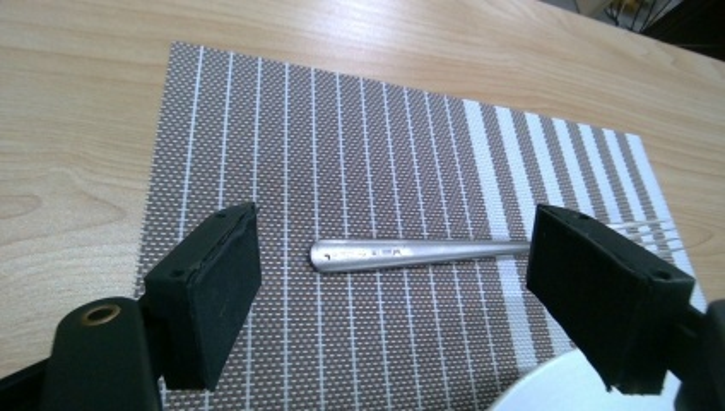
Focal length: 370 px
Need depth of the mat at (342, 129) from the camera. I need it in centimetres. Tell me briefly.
Roughly 17.7 cm from the viewpoint.
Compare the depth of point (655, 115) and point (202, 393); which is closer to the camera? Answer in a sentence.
That would be point (202, 393).
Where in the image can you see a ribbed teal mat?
There isn't a ribbed teal mat in this view.
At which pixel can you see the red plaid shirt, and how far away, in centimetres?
I can't see the red plaid shirt here.
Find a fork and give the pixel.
(419, 252)
